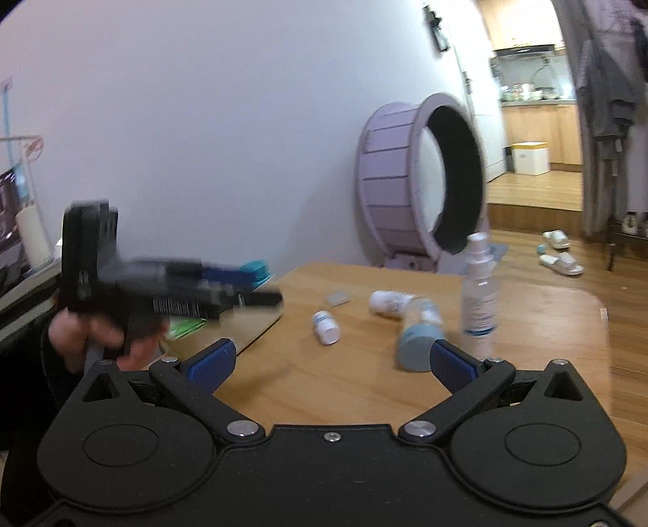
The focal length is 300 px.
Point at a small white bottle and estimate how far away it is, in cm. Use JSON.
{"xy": [325, 326], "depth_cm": 38.4}
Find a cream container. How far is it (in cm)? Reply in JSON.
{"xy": [259, 320], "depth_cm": 43.8}
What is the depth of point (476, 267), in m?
0.250
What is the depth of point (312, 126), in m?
1.179
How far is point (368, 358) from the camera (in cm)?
34.5
